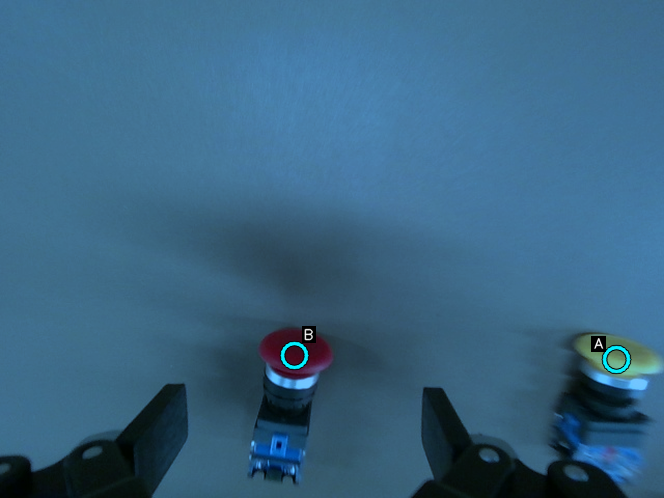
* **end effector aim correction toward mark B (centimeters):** 1.0 to the left, 0.1 up
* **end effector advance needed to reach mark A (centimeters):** 4.9
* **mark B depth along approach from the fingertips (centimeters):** 4.3
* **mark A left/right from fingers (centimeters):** 16.4 to the right
